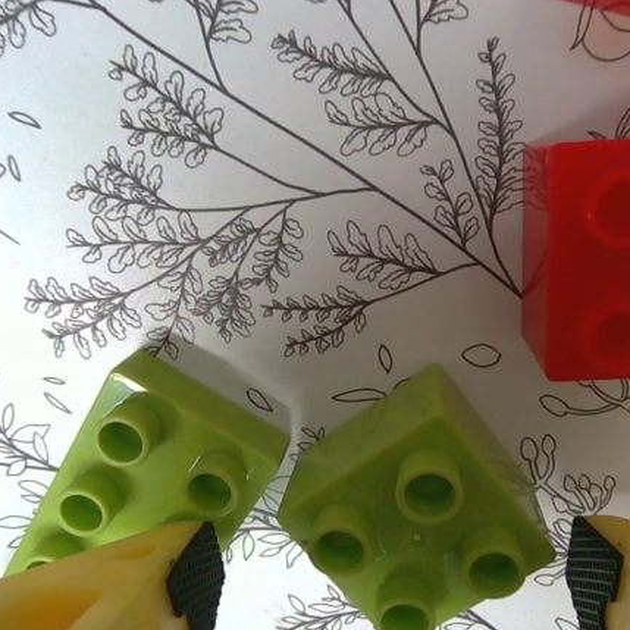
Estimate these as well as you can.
Q1. Explaining to a person looking back at the camera: is the square green brick near [414, 519] on their right or left relative to the oblong green brick near [143, 467]?
A1. Left.

Q2. Which direction, left or right, in the image should the square green brick near [414, 519] be carried to place it onto the oblong green brick near [143, 467]?
A2. Left.

